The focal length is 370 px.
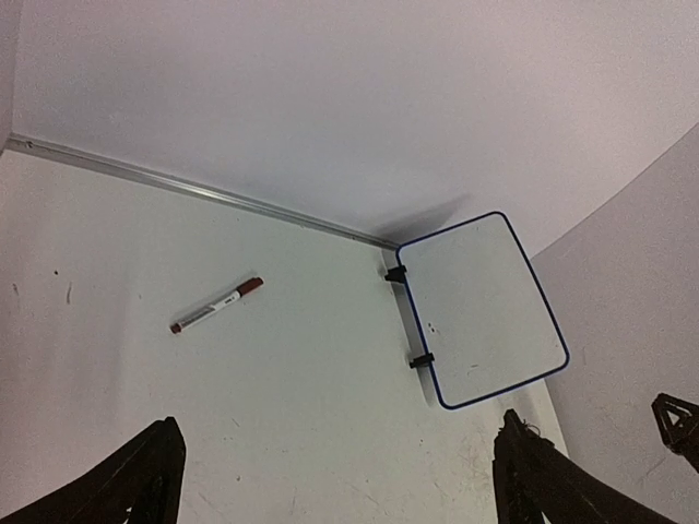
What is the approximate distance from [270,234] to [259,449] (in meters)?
0.310

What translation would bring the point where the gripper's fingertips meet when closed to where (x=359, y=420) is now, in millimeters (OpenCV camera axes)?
(25, 162, 355)

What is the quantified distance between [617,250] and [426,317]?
55.9 cm

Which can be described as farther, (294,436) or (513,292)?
(513,292)

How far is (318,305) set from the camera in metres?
0.526

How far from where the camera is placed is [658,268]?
63.4 cm

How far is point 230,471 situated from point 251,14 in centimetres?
49.3

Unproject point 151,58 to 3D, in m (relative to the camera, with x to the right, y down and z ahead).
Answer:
(-0.228, -0.238, 0.368)

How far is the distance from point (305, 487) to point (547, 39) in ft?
2.165

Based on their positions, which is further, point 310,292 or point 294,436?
point 310,292

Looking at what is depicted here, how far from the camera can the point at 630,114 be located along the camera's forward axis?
537 mm

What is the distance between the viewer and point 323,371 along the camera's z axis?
0.464 meters

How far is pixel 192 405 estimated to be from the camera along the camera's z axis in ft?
1.126

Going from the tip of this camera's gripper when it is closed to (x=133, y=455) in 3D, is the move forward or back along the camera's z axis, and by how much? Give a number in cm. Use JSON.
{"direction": "back", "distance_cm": 2.3}

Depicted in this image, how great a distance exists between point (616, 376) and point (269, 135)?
87.9 cm

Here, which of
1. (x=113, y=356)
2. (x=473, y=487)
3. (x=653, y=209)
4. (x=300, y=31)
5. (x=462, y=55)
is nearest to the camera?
(x=113, y=356)

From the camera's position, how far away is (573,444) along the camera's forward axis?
689 mm

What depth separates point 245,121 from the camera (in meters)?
0.474

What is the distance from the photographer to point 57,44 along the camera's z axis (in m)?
0.310

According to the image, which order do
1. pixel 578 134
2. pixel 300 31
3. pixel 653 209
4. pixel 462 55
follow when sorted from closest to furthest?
pixel 300 31
pixel 462 55
pixel 578 134
pixel 653 209

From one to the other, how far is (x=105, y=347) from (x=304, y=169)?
380mm

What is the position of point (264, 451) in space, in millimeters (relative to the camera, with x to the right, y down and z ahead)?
(-81, 211, 357)

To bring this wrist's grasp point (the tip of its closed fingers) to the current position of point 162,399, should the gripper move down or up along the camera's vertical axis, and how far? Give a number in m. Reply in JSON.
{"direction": "down", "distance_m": 0.094}

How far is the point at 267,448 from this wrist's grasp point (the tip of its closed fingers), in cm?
32.0

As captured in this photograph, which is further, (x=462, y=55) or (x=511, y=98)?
(x=511, y=98)

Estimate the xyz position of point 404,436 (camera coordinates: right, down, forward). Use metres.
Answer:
(0.090, 0.252, 0.472)

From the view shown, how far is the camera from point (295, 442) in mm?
383
